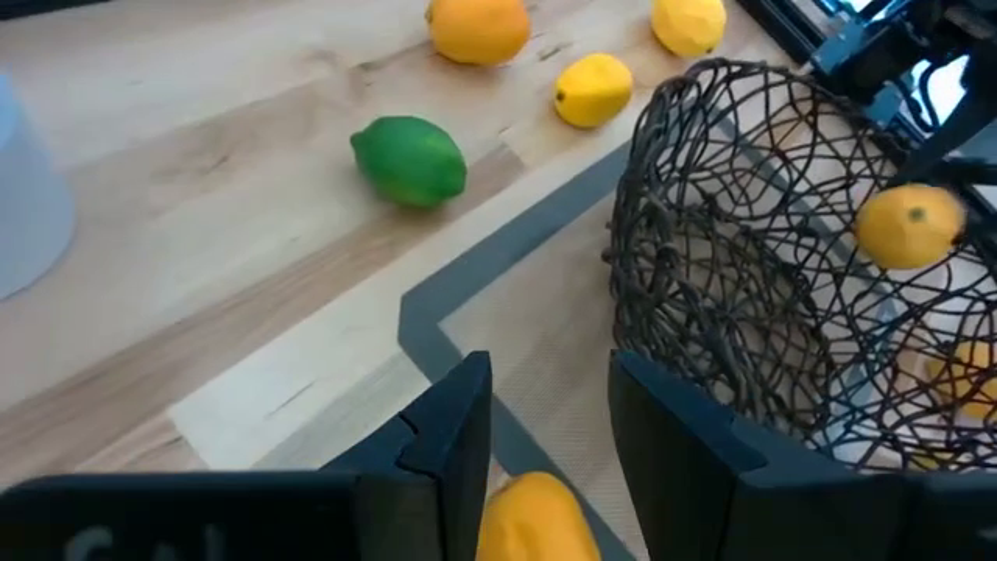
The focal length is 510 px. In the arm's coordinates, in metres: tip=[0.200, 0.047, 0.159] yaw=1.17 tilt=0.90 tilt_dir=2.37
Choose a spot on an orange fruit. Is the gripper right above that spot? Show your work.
Orange fruit: at (536, 522)
Where the gripper would land: (381, 469)
Gap right in the image ≈ 0.063 m
Gap up in the image ≈ -0.025 m
Image right, in the arm's axes = (cos(yaw), sin(yaw)) = (cos(1.17), sin(1.17)) = (0.390, 0.921)
Image up, in the arm's axes = (-sin(yaw), cos(yaw)) = (-0.921, 0.390)
Move = gap right × image right + gap up × image up = 0.063 × (0.390, 0.921) + (-0.025) × (-0.921, 0.390) = (0.048, 0.048) m
New position = tip + move = (0.200, 0.047) + (0.048, 0.048) = (0.248, 0.095) m
Distance to move = √(0.048² + 0.048²) = 0.068 m
Lined up (within 0.02 m)? 0.068 ≥ 0.02, so no
